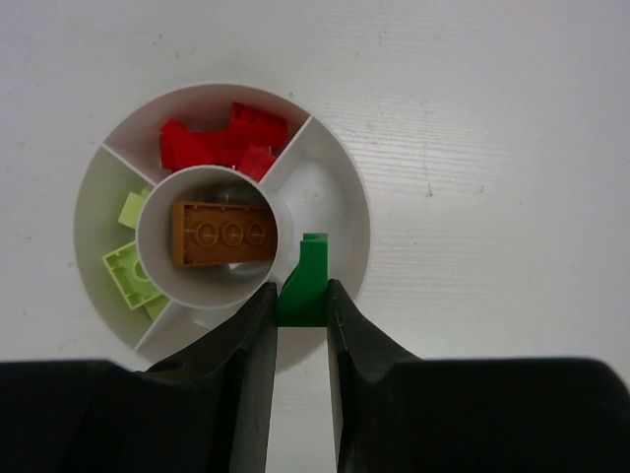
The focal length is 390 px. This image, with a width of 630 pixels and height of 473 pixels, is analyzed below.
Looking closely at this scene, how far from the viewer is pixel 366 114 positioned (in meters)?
0.278

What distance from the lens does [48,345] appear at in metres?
0.285

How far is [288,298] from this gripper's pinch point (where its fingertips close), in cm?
1.2

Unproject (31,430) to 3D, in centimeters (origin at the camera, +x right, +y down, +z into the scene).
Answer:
(-2.3, 1.5, 3.1)

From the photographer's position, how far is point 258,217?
0.726 ft

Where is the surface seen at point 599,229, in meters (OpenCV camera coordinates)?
(0.210, -0.008, 0.285)

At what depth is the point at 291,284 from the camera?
0.138 m

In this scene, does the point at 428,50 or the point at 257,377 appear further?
the point at 428,50

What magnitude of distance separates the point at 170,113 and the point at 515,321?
27.1 cm

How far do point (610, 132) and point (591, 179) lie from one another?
3.7cm

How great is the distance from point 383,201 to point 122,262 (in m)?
0.174

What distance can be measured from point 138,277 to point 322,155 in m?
0.114

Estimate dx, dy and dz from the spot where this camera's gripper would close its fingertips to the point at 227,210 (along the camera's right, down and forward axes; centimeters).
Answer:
(-4.2, -3.5, 5.9)

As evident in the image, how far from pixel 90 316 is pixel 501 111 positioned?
13.23 inches

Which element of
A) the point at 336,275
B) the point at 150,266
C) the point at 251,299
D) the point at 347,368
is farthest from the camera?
the point at 336,275

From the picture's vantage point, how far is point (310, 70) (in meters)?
0.276

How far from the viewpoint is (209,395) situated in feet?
0.195

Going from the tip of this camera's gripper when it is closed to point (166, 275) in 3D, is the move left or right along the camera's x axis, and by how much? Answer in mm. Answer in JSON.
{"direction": "left", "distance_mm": 62}

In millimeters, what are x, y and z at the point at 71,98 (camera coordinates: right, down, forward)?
(-176, -101, 275)

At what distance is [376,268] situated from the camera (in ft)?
0.934

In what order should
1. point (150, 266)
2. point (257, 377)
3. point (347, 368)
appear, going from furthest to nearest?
1. point (150, 266)
2. point (257, 377)
3. point (347, 368)

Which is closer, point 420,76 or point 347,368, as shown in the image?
point 347,368

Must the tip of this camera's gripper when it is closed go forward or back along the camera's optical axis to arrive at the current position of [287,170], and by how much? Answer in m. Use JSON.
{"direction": "forward", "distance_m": 0.052}

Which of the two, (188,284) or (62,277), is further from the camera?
(62,277)

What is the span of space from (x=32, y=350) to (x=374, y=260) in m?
0.262

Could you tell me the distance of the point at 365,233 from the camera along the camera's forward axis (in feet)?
0.630

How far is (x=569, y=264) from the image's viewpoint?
286 mm
